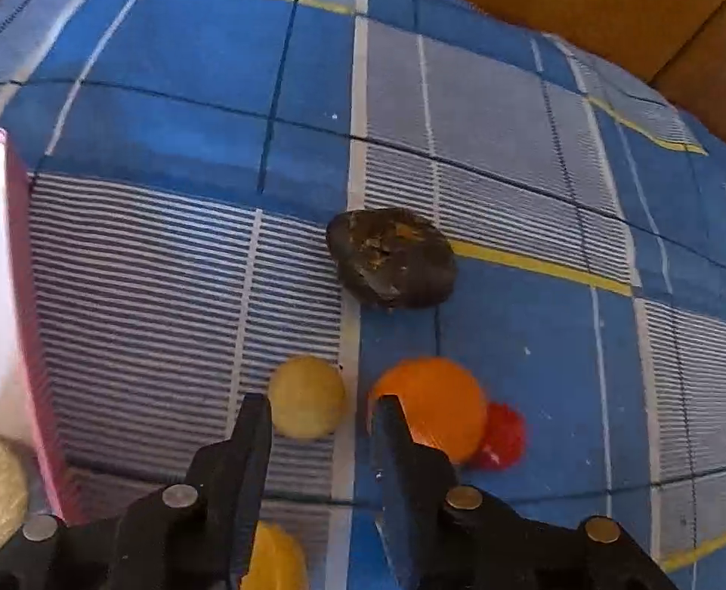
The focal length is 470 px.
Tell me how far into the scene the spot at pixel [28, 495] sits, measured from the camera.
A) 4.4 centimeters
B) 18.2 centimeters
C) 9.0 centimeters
C)
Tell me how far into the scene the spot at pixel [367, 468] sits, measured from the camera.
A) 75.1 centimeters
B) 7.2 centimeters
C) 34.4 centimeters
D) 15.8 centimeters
D)
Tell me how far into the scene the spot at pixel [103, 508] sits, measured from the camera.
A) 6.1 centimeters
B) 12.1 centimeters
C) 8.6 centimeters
B)
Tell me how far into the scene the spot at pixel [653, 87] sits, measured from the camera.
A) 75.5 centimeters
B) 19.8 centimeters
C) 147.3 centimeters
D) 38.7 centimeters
D)
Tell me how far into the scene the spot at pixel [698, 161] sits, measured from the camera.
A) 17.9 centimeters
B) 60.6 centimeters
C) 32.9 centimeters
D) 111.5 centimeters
C)
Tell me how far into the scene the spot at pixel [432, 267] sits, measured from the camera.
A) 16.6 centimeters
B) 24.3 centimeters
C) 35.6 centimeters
A)
